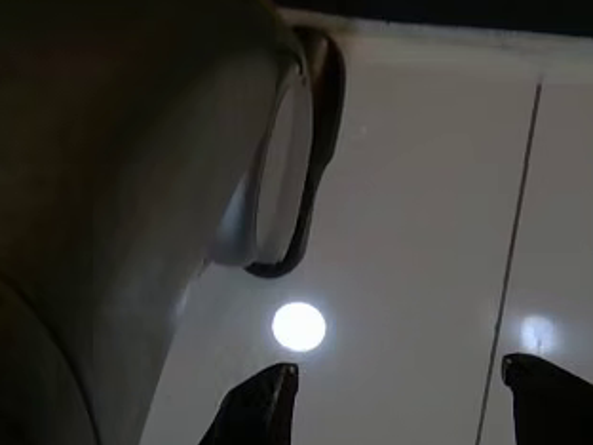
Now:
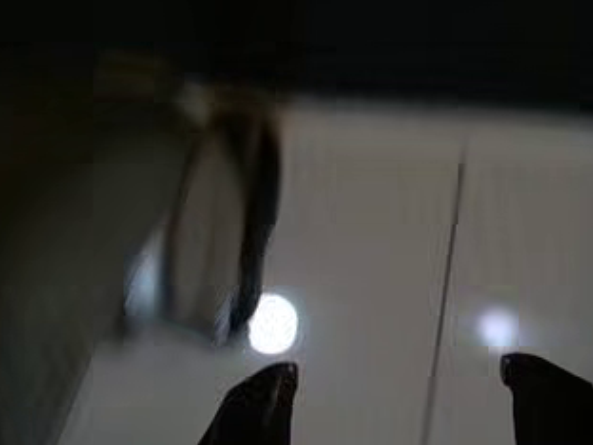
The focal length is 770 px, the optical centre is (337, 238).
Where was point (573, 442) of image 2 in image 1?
on the gripper
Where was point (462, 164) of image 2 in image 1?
[543, 93]
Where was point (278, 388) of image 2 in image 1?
on the gripper
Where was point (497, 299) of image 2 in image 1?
[572, 236]
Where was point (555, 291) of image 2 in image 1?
out of view
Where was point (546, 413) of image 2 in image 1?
on the gripper
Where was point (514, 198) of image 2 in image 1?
out of view
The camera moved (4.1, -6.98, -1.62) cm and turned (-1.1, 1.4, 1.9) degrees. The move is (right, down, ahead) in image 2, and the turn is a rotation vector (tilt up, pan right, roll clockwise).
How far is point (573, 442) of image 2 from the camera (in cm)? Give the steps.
Match in image 1: it moves with the camera, so can't triangulate
Depth ≈ 8.7 cm
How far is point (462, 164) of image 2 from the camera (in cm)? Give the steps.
Match in image 1: (543, 93)
Lens distortion: small
Corrected for the turn = (543, 93) rotated by (1.1, -1.4, -1.9) degrees = (519, 72)
Shift in y = 72 - 164 = -92 px
Pixels from centre = 72 - 238 = -166 px
Depth = (focal length × move down - pixels from centre × move ahead) / shift = (770 × (-6.98) - (-166) × (-1.62)) / (-92) = (-5374.6 - 268.92) / (-92) = -5643.52 / (-92) = 61.3 cm
